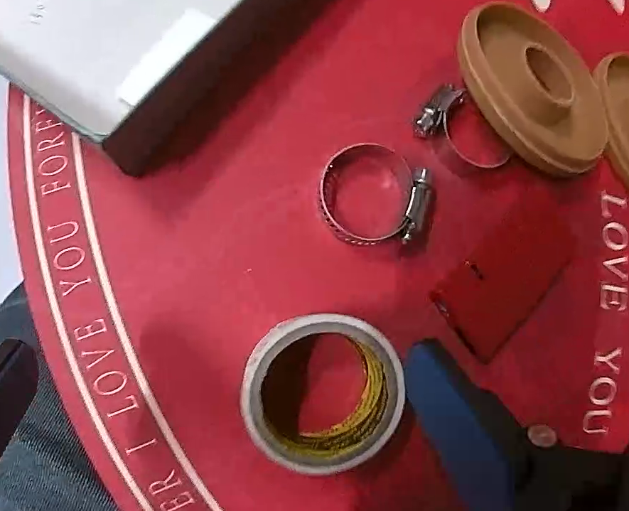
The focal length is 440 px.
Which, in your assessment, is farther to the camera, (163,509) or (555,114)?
(555,114)

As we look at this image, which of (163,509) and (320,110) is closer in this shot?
(163,509)

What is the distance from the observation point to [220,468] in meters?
0.142

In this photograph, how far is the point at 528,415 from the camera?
0.526 ft

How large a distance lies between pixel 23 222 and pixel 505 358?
0.654 feet

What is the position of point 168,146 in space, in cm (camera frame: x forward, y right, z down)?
(15.5, -5.5, -4.2)

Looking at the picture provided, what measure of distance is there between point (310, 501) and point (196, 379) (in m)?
0.063

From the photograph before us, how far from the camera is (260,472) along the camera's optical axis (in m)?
0.143

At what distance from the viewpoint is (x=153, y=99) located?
12.5 centimetres

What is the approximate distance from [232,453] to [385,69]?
163 mm

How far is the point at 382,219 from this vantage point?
0.163m

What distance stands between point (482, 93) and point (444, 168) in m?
0.034

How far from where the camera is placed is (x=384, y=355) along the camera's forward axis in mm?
125

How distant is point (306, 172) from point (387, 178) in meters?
0.032

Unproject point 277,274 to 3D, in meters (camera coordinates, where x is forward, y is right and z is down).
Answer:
(0.154, -0.013, 0.007)

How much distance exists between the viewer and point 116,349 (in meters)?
0.142

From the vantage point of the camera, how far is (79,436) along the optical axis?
135mm

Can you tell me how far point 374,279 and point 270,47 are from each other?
10.3 cm

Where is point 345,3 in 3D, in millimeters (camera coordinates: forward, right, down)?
(176, 19, -113)

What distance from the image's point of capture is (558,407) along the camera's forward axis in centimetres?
16.3

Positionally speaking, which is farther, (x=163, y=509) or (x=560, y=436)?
(x=560, y=436)
